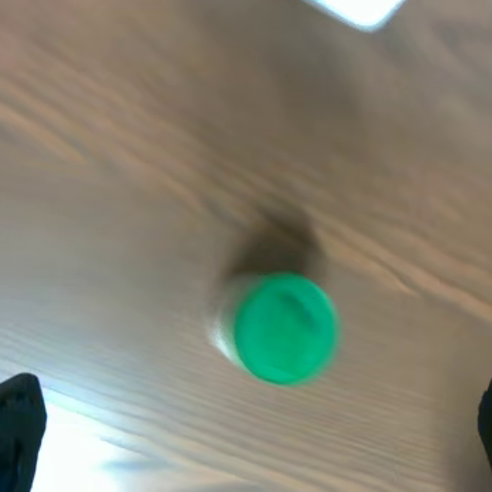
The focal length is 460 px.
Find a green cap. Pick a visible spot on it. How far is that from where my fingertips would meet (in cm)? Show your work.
Where the fingertips would meet: pixel (256, 400), depth ≈ 9.5 cm
Green cap: pixel (284, 315), depth ≈ 28.1 cm
Forward = object depth − fingertip depth = 28.1 − 9.5 = 18.6 cm
Right of the fingertips ≈ 1.5 cm
Down from the fingertips ≈ 1.4 cm
Straight-line distance = √(forward² + right² + down²) = √(18.6² + 1.5² + 1.4²) = 18.7 cm
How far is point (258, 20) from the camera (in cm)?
37.7
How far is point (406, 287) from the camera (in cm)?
39.8
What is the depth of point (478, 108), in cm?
43.5
